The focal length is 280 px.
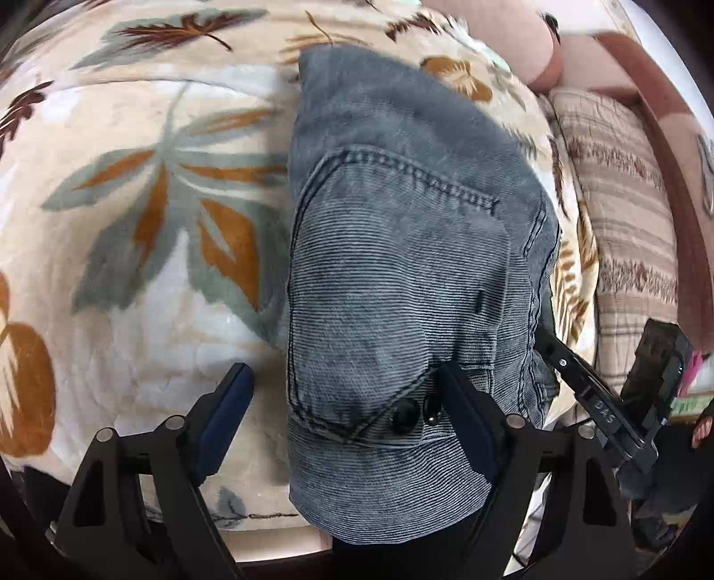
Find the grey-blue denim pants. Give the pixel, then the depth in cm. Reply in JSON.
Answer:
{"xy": [402, 277], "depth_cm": 9.2}

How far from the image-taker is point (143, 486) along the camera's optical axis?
8.6 centimetres

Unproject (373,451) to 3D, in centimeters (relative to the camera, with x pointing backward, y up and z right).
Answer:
(-8.5, -5.5, 1.0)

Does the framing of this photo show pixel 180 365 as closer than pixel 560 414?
Yes

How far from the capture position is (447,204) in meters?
0.106

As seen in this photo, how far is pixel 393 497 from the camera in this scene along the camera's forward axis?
0.081m

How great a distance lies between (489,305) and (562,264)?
0.919 feet

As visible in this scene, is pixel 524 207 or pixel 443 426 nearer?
pixel 443 426

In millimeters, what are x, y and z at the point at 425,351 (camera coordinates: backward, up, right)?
(-95, -21, 29)

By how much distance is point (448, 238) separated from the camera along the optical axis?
104 mm

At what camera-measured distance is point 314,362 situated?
8.7 cm

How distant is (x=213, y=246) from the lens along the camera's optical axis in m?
0.115

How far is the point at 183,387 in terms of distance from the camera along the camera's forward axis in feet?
0.332

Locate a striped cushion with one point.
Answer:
(625,214)

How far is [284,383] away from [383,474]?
0.061m

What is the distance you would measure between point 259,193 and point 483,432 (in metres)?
0.138

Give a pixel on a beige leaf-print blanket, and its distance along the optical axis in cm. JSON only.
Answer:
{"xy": [147, 232], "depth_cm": 10.2}

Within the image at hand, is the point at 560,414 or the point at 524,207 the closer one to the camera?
the point at 524,207

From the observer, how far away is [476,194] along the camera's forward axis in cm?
11.4

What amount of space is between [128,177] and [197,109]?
0.058 meters
